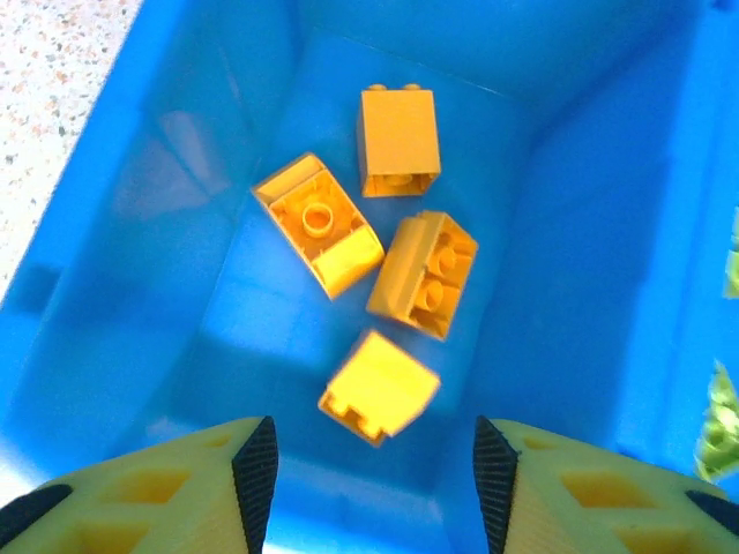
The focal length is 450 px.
Is the blue bin seen at (577, 231) higher or lower than the gripper's aim point in the wrist camera, and by what distance, in cm? -> 1.7 cm up in the tool frame.
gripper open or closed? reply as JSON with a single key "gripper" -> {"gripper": "open"}
is the blue bin seen at (577, 231) on the gripper's right side -> Yes.
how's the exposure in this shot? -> It's bright, with the speckled surface at the top left looking washed out.
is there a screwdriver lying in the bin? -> No, there's no screwdriver in the bin.
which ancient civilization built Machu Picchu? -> The Inca built Machu Picchu in the 15th century.
